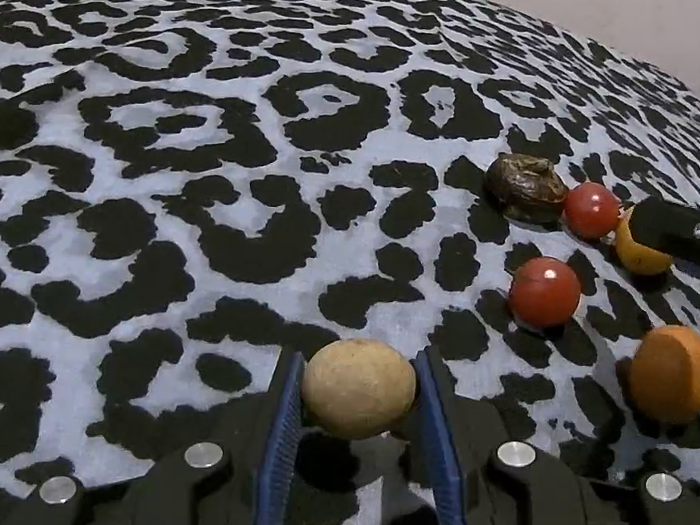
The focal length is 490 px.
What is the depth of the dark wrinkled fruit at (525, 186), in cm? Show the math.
Physical size ≈ 3.2 cm
Edge pixels: (520, 220), (531, 156)
Size in pixels = √((531 − 520)² + (220 − 156)²) = 65 px
Depth = focal length × physical size / size in pixels = 490 × 3.2 / 65 = 24.1 cm
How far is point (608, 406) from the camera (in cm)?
16.3
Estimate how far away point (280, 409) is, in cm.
9.2
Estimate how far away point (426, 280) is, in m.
0.190
